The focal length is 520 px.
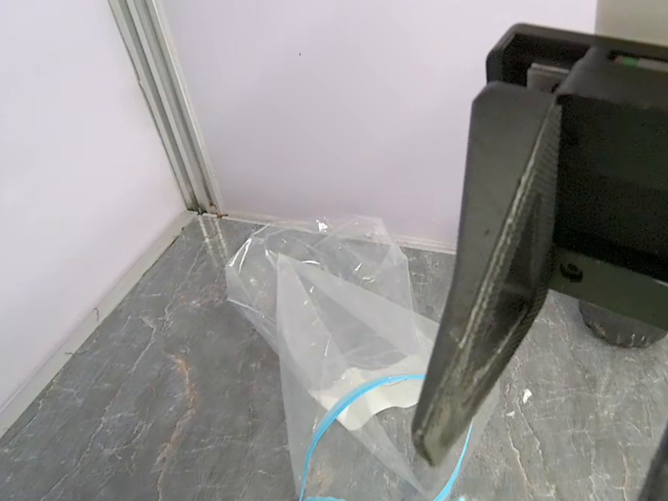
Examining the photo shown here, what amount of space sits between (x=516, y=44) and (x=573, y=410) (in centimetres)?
41.8

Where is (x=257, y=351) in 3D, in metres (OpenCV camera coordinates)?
(-0.075, 0.103, 0.580)

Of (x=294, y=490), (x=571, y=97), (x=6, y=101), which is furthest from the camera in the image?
(x=6, y=101)

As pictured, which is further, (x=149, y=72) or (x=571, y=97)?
(x=149, y=72)

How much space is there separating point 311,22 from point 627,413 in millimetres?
522

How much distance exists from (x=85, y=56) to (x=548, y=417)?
609 millimetres

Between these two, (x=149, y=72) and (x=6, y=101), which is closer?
(x=6, y=101)

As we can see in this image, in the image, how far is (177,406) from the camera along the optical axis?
0.542 meters

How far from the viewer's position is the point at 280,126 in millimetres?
726

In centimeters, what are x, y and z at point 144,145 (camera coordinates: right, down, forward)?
(-23.1, -12.1, 75.3)

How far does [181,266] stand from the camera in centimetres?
70.4

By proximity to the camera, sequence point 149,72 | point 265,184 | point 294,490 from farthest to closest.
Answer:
1. point 265,184
2. point 149,72
3. point 294,490

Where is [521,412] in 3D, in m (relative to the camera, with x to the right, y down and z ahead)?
(0.181, 0.146, 0.471)

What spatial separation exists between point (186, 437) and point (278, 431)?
8.5 cm

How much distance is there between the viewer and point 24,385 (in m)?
0.592

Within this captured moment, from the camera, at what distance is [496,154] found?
11.4cm

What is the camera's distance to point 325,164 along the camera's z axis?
2.391ft

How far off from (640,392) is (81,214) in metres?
0.636

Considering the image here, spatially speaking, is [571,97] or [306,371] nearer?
[571,97]

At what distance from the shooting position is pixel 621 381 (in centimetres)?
47.7

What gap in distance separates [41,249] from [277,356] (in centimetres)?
27.0

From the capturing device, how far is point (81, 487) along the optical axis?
0.492m

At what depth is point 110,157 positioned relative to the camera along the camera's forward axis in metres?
0.703
